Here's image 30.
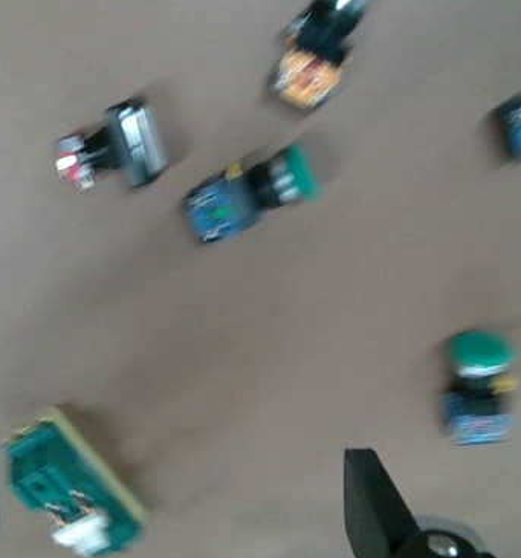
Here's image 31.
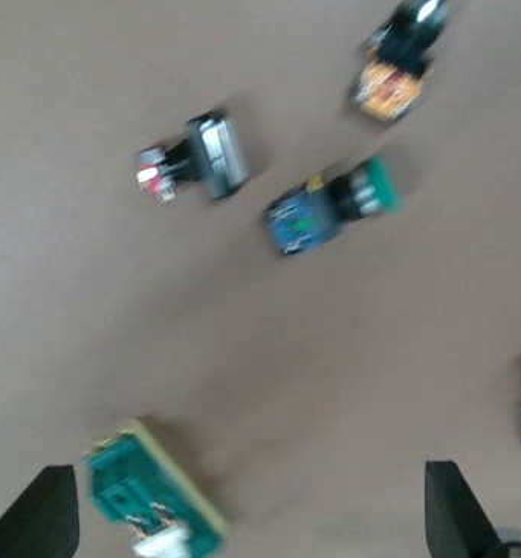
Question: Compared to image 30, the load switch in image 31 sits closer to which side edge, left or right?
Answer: right

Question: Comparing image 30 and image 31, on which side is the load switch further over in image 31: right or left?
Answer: right

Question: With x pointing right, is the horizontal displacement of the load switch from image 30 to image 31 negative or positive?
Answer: positive

